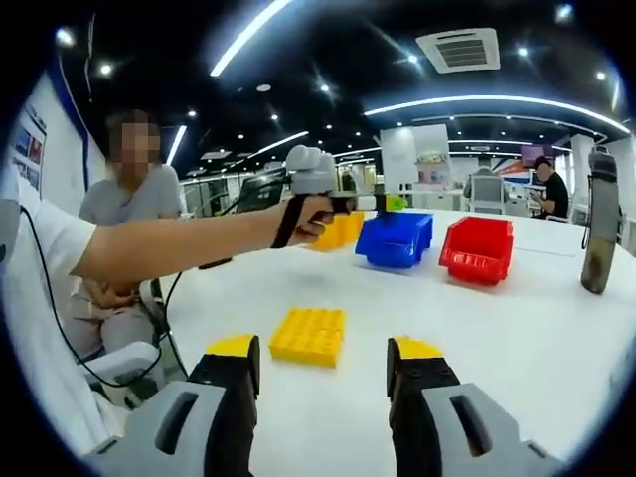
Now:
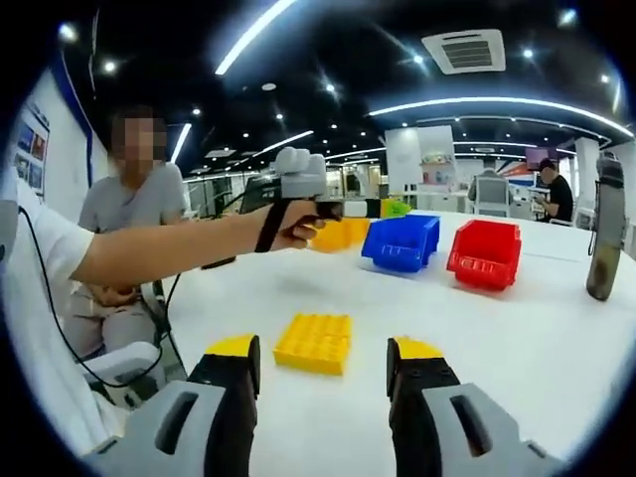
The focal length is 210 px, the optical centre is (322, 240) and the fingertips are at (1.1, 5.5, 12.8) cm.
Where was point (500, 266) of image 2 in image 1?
[492, 261]
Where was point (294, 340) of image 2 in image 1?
[289, 334]
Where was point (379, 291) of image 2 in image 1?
[372, 287]
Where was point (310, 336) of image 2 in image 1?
[305, 330]
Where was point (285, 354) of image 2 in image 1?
[280, 348]
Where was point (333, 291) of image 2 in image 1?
[328, 288]
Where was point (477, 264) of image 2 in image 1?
[470, 260]
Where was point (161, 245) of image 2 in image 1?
[162, 242]
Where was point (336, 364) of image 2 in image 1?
[330, 356]
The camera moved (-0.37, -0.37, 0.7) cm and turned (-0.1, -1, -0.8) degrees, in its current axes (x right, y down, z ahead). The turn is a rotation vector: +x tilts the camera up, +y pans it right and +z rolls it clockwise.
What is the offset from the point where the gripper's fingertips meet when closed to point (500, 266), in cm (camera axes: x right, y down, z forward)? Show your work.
In image 1: (492, 261)
Lens distortion: too large to triangulate
Depth ≈ 21.4 cm
Right of the camera ≈ 24.9 cm
Down from the camera ≈ 3.7 cm
Offset = (right, down, depth) - fingertips = (24.9, 3.7, 21.4) - (1.1, 5.5, 12.8) = (23.8, -1.8, 8.6) cm
Between the fingers? no
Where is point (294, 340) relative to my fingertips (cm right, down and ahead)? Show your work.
In image 1: (289, 334)
Lens distortion: small
Corrected for the turn = (289, 334) rotated by (0.1, 1, 0.8) degrees = (291, 333)
Shift in y = 333 - 340 = -7 px, too small to triangulate
Depth ≈ 18.0 cm
Right of the camera ≈ -2.7 cm
Down from the camera ≈ 9.4 cm
Offset = (right, down, depth) - fingertips = (-2.7, 9.4, 18.0) - (1.1, 5.5, 12.8) = (-3.8, 3.9, 5.2) cm
Between the fingers? no
